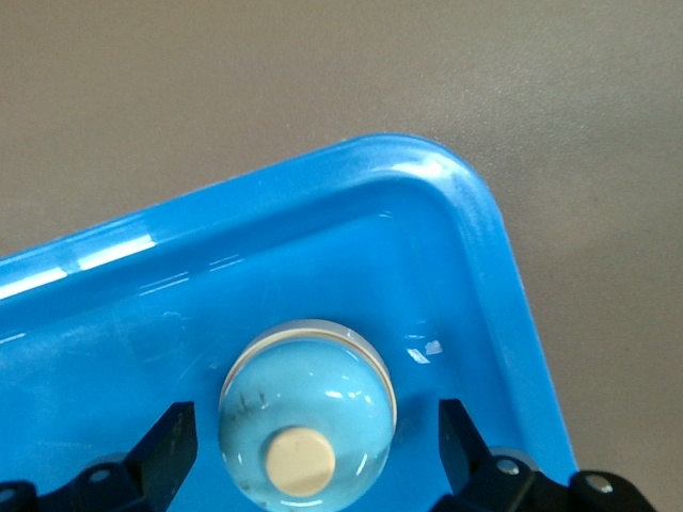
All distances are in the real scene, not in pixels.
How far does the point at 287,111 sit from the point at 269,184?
4.6 centimetres

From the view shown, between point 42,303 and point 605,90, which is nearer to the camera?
point 42,303

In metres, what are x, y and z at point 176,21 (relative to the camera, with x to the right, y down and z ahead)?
(-0.063, -0.089, 0.154)

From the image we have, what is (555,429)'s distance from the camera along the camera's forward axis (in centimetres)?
13.2

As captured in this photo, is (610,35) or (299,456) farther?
(610,35)

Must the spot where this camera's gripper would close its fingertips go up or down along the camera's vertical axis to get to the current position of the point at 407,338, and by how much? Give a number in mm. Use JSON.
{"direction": "up", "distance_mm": 29}

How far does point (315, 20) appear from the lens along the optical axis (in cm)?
15.4

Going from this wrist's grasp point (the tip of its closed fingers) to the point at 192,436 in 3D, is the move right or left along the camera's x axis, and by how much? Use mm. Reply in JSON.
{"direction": "left", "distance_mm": 43}

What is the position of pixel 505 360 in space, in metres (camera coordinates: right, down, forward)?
(0.051, 0.032, 0.130)

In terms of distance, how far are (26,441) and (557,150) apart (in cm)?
23.5

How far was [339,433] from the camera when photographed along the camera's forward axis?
12.5 cm

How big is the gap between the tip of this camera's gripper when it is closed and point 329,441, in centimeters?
4.2

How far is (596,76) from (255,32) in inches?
5.14

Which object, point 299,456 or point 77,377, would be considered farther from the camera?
point 77,377

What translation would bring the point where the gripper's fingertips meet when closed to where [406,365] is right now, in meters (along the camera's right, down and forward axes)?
(0.035, -0.018, -0.004)

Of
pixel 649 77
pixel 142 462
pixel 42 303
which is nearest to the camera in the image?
pixel 142 462

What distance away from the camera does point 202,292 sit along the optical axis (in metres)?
0.16

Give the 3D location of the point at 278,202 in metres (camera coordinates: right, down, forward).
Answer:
(-0.020, -0.017, 0.126)

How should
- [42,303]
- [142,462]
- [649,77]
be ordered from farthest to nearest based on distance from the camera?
[649,77] → [42,303] → [142,462]

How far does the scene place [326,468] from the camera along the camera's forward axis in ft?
0.39

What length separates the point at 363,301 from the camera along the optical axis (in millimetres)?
158

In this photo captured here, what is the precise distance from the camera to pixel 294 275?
0.16 metres

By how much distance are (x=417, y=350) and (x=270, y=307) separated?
59 millimetres

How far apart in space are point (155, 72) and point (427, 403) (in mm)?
165

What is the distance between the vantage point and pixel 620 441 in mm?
166

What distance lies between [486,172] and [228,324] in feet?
0.38

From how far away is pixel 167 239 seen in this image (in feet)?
0.41
